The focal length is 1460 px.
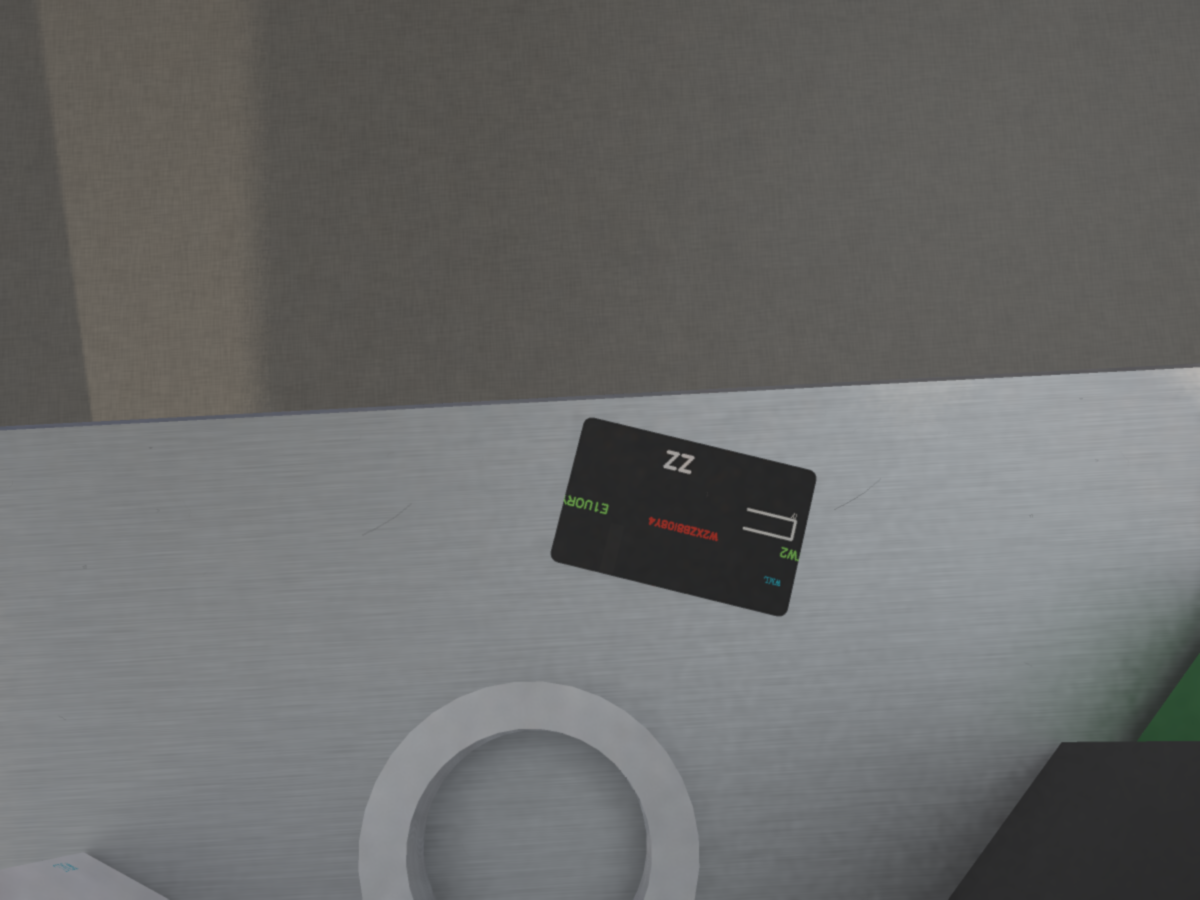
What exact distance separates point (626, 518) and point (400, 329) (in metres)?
0.982

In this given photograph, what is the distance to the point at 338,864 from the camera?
0.496 m

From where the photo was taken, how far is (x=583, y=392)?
1.454 meters

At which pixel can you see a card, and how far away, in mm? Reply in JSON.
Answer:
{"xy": [684, 516], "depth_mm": 519}

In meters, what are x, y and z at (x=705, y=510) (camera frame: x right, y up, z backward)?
(0.038, -0.022, -0.519)

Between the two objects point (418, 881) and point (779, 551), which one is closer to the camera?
point (418, 881)

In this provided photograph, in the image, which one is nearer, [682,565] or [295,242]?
[682,565]

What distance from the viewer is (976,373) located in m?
1.459

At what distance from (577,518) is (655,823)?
116 mm

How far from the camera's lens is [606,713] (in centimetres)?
45.8

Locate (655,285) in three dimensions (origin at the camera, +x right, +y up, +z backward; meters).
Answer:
(0.056, 0.167, -1.477)

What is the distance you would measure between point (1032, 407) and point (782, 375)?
93.3 cm

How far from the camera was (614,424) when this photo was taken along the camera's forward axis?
52.5cm

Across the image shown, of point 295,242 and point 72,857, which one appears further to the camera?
point 295,242

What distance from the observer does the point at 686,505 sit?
0.520 m

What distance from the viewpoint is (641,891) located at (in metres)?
0.471

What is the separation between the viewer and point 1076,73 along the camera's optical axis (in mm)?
1524

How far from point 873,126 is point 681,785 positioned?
1.174 meters
